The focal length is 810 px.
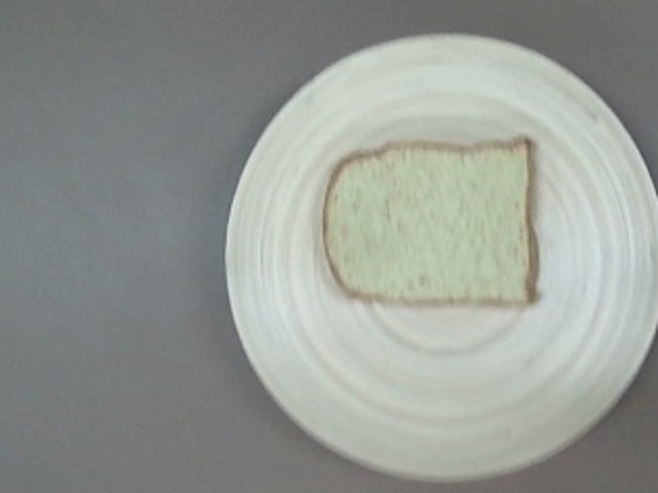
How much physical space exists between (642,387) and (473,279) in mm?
156

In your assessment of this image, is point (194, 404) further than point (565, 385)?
Yes

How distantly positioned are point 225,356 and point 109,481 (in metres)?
0.129

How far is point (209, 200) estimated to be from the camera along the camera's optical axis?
2.014 feet

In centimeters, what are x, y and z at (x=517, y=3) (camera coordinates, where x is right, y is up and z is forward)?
(13.6, 17.4, 58.3)

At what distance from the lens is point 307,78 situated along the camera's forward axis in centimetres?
60.5

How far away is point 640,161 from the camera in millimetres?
530

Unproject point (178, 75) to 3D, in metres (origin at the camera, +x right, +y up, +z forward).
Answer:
(-0.104, 0.120, 0.615)

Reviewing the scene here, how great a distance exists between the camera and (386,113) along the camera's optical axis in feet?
1.862

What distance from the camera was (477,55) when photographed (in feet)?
1.801

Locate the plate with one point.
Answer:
[436,398]

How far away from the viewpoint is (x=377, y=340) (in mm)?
582

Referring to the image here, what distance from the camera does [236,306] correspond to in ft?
1.897

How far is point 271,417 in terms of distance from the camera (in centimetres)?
60.8

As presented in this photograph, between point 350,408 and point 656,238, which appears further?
point 350,408

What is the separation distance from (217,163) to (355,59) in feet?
0.420

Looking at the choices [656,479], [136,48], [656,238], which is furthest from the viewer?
[136,48]

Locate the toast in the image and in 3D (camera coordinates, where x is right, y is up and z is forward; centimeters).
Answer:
(432,219), at (7.2, 1.8, 55.9)

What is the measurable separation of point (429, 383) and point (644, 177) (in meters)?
0.209
